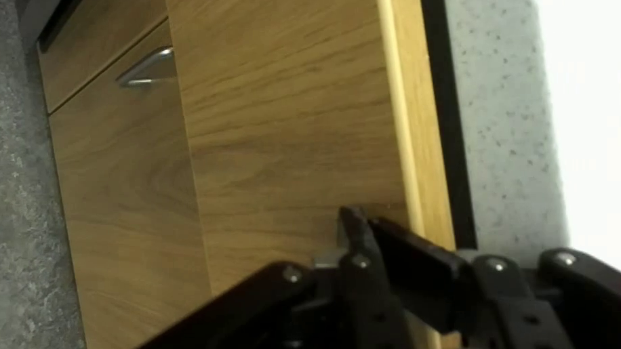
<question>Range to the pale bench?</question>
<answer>about 14.8 centimetres</answer>
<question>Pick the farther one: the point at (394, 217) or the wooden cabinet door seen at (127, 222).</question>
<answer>the wooden cabinet door seen at (127, 222)</answer>
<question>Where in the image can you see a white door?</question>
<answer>not in the image</answer>
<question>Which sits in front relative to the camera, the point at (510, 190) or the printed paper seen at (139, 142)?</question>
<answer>printed paper not visible</answer>
